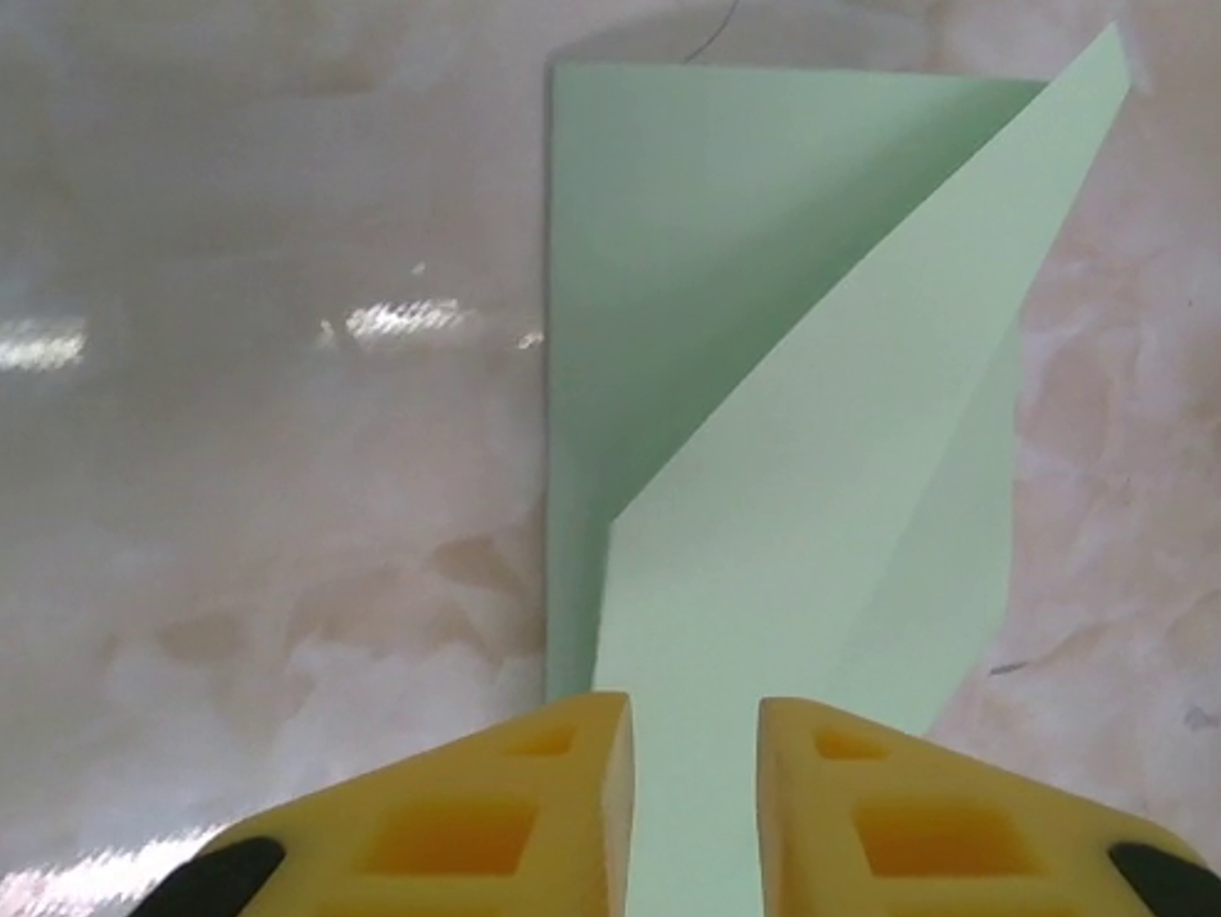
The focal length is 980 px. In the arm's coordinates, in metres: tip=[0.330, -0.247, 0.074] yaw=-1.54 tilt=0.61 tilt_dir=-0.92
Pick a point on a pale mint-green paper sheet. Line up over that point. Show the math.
Pale mint-green paper sheet: pixel (797, 253)
Going straight down, the gripper lands at: (503, 576)
Gap right in the picture ≈ 0.051 m
Gap up in the picture ≈ 0.048 m
Picture right, in the arm's axes = (cos(yaw), sin(yaw)) = (cos(-1.54), sin(-1.54)) = (0.031, -1.000)
Picture up, in the arm's axes = (-sin(yaw), cos(yaw)) = (1.000, 0.031)
Move = gap right * picture right + gap up * picture up = 0.051 * (0.031, -1.000) + 0.048 * (1.000, 0.031) = (0.050, -0.050) m
New position = tip + move = (0.330, -0.247) + (0.050, -0.050) = (0.380, -0.297) m
Distance to move = sqrt(0.050^2 + (-0.050)^2) = 0.071 m
Lined up before the move (within 0.02 m)? 0.071 >= 0.02, so no
